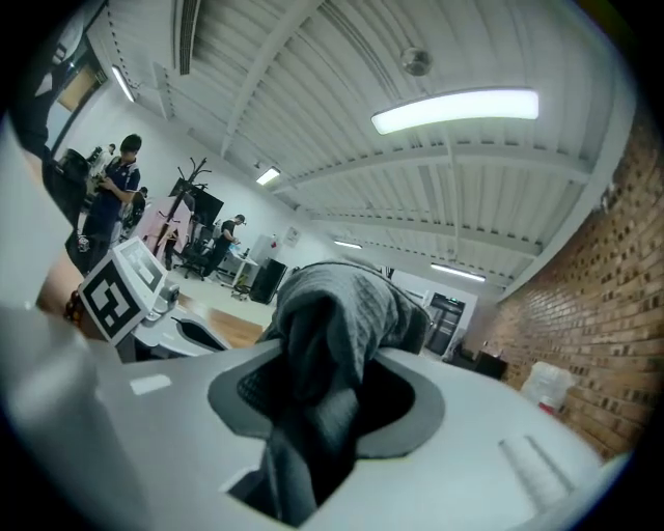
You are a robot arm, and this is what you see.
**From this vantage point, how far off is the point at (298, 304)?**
7.7 cm

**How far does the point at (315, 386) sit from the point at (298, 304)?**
4.7 cm

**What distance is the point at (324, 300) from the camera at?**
7.5 cm

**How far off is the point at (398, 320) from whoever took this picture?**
8.6 cm

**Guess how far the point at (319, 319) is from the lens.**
7.5 cm

